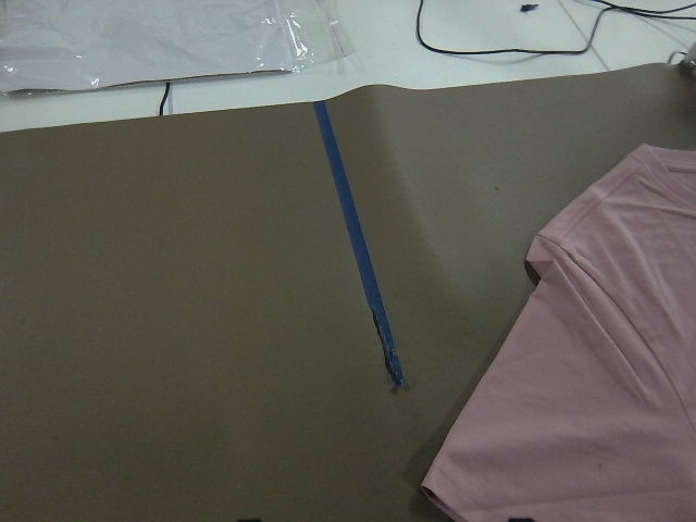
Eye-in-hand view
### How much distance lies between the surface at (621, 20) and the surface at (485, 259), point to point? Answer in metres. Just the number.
0.564

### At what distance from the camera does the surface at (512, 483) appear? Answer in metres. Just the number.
0.289

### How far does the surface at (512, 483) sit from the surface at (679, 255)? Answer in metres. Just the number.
0.225

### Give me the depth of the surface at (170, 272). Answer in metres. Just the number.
0.341

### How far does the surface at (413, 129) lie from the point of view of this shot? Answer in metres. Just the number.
0.425

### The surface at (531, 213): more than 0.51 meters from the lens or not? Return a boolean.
False

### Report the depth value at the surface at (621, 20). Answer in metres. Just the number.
0.711

